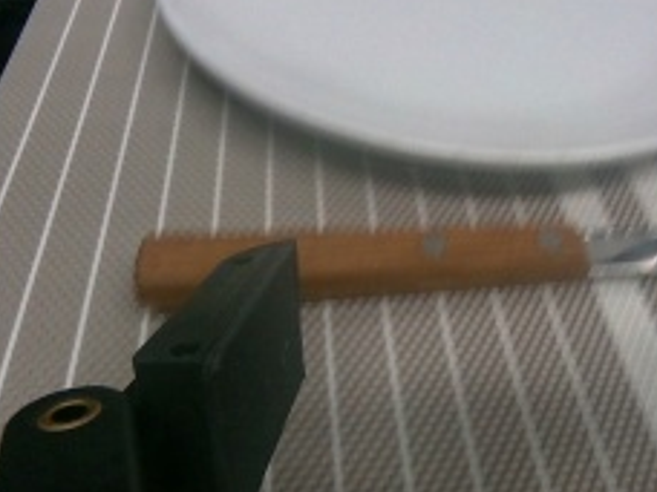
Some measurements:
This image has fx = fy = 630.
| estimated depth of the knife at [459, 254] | 13.7 cm |
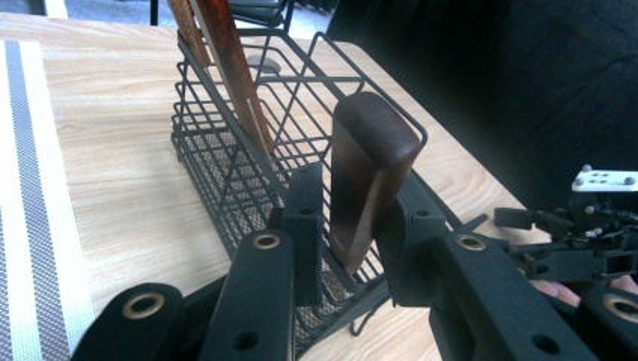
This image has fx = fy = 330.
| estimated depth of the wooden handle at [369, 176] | 7.3 cm |
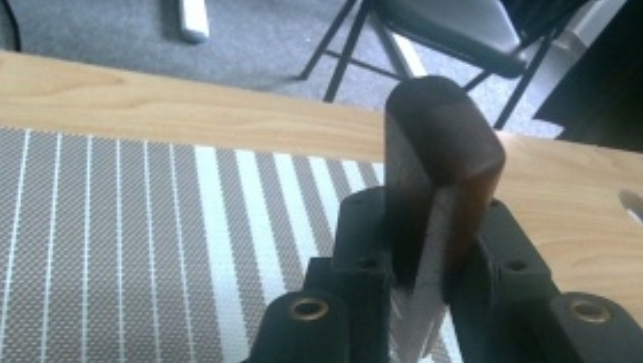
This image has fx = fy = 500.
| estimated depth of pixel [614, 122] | 143.5 cm |
